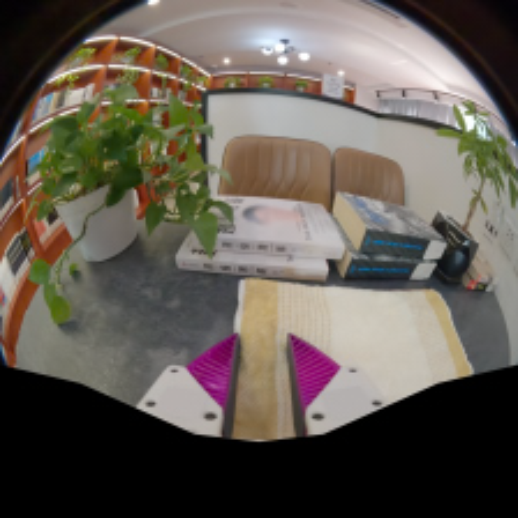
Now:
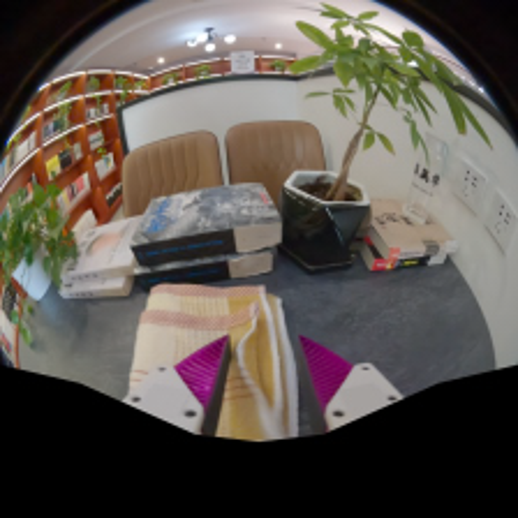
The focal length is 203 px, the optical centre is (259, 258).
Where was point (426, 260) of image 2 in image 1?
[486, 287]
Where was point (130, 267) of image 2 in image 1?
[342, 250]
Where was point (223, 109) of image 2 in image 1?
[311, 126]
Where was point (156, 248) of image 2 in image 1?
[384, 238]
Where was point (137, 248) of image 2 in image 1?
[371, 233]
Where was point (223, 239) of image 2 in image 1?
[422, 246]
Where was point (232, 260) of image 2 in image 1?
[419, 264]
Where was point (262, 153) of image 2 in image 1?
[359, 179]
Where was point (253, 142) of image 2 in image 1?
[354, 167]
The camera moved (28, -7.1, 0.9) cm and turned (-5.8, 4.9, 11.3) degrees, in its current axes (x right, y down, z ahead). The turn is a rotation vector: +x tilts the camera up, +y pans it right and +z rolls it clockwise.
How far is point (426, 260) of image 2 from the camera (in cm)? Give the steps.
In image 1: (486, 287)
Lens distortion: too large to triangulate
Estimated depth: about 27.8 cm
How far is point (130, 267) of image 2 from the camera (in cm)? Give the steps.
In image 1: (342, 250)
Lens distortion: too large to triangulate
Estimated depth: about 26.2 cm
